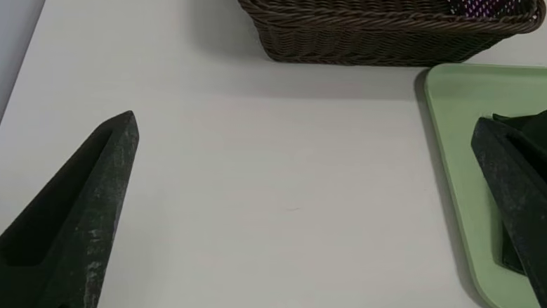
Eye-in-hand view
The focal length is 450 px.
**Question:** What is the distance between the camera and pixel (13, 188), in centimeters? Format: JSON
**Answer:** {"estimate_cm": 39.6}

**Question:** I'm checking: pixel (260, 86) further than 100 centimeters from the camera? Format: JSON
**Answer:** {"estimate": false}

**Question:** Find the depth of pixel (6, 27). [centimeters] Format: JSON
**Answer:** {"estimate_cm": 45.2}

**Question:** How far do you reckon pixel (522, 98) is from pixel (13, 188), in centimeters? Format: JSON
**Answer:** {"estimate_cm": 51.6}

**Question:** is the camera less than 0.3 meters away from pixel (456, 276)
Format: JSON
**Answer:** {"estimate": false}

